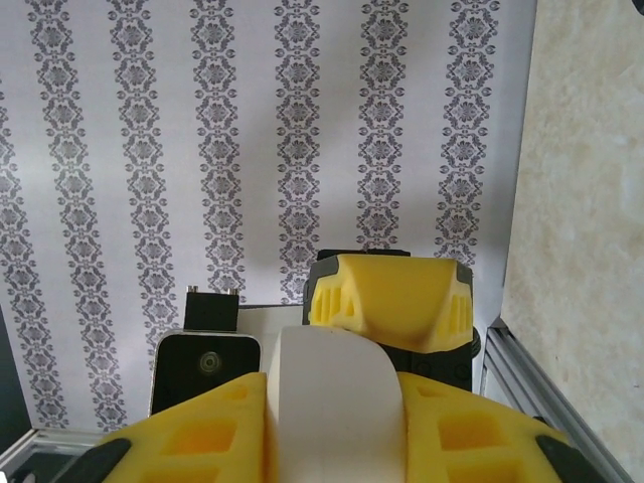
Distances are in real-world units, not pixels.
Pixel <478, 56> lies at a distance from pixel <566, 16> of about 0.157 m.
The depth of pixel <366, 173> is 0.659 m.
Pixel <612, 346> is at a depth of 0.357 m.
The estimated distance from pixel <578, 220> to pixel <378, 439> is 0.440 m.
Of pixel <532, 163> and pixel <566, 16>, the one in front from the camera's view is pixel <566, 16>.
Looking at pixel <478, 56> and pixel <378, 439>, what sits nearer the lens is pixel <378, 439>.
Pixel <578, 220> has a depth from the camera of 0.418 m.
